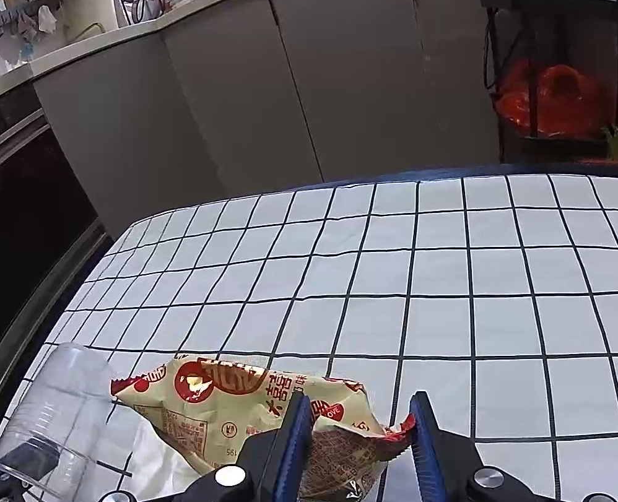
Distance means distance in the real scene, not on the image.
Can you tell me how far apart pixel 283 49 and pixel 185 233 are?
0.781 meters

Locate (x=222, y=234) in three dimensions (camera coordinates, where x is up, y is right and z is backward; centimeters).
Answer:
(1.8, -8.4, -36.7)

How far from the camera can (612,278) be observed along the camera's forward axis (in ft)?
0.623

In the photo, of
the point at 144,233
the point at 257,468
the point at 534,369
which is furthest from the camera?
the point at 144,233

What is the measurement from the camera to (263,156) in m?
1.183

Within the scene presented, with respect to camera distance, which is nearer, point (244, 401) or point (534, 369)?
point (244, 401)

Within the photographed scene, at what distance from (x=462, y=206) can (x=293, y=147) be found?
2.995ft

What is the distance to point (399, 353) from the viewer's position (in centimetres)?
20.0

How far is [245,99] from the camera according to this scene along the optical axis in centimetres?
107.6

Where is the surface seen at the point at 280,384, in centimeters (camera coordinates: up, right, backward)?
(-4.5, -1.0, -12.4)

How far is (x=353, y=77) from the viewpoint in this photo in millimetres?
962

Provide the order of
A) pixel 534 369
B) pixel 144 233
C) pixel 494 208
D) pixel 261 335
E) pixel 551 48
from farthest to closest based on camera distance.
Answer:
pixel 551 48, pixel 144 233, pixel 494 208, pixel 261 335, pixel 534 369

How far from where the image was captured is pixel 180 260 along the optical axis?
1.192ft

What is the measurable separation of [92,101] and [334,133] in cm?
66.9

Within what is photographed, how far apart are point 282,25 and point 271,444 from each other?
3.497 ft

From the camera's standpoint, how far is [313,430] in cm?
10.2

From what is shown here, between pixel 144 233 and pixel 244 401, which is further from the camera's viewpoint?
pixel 144 233

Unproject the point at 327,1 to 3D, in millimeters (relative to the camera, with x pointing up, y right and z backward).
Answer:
(659, 24, -843)

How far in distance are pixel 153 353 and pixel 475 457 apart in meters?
0.251

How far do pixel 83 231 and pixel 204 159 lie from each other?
53.8 centimetres

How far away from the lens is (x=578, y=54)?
0.625 meters

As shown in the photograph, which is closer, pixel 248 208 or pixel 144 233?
pixel 248 208

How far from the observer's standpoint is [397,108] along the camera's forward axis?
98.1 cm
